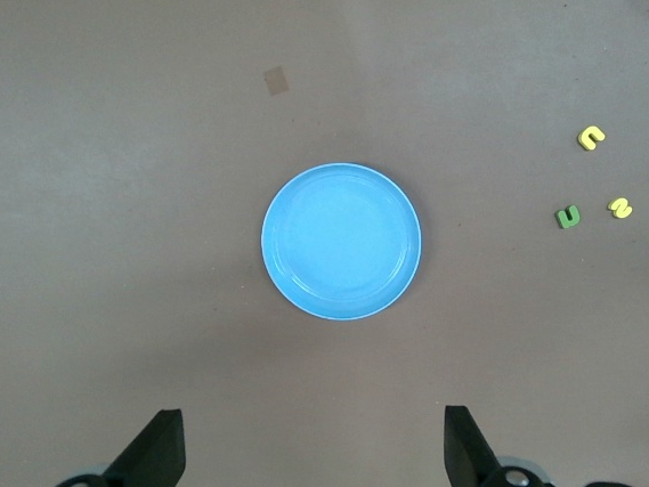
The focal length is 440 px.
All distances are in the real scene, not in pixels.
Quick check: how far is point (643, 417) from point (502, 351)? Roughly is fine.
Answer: Approximately 9 inches
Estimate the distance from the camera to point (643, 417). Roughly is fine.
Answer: Approximately 23 inches
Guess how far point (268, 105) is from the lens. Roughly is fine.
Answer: Approximately 22 inches
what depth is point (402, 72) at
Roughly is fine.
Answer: Approximately 21 inches
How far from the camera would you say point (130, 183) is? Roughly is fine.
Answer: Approximately 23 inches
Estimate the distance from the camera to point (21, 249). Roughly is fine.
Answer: Approximately 24 inches
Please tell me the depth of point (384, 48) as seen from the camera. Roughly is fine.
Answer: Approximately 21 inches
